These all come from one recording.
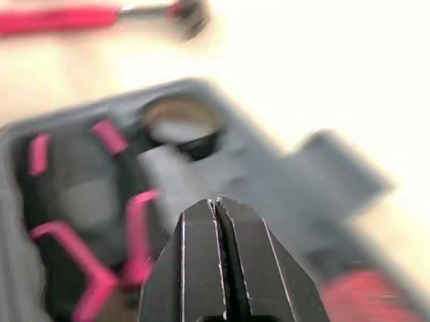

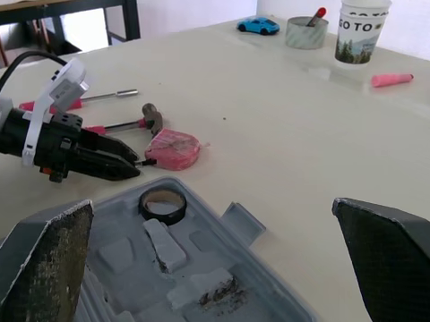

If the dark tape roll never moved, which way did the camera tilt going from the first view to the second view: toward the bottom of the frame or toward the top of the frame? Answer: toward the top of the frame
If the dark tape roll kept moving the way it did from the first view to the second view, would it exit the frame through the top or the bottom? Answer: the bottom
